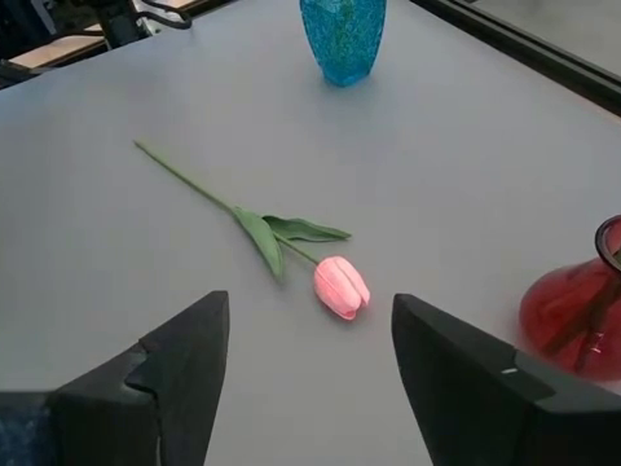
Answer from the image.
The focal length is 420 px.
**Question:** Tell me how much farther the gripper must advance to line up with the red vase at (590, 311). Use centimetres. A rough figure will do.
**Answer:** 10

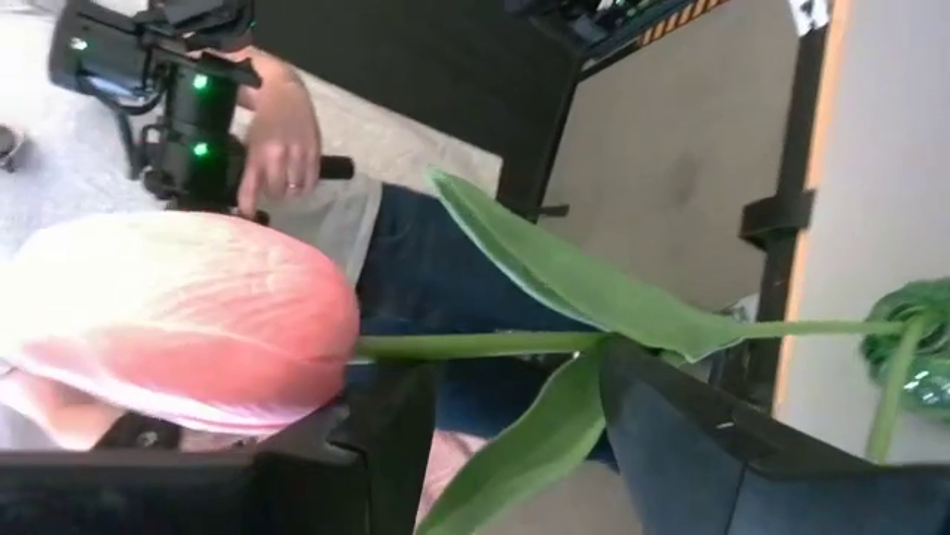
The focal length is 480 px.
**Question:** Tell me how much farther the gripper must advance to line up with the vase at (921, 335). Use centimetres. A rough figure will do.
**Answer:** 7

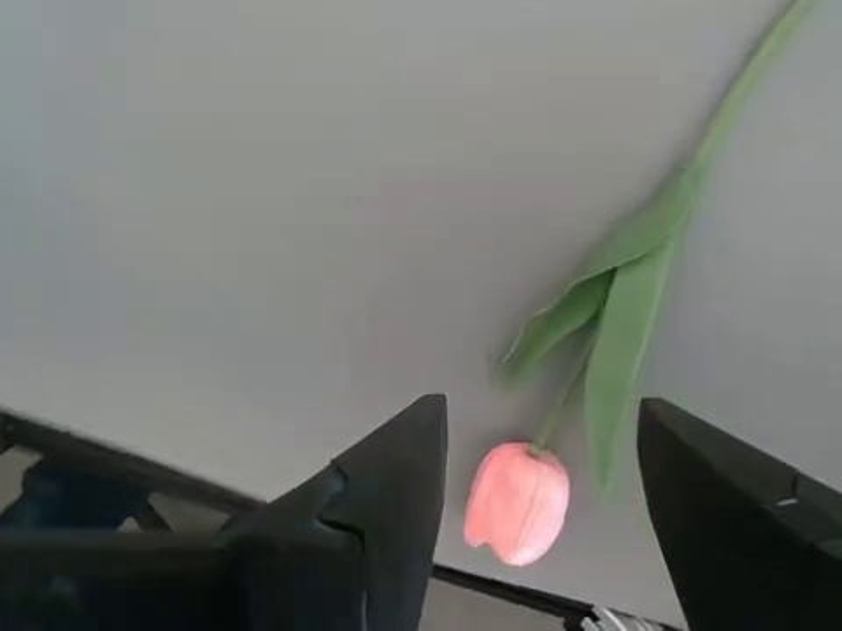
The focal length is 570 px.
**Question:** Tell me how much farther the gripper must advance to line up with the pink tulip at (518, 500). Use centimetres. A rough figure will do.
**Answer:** 8

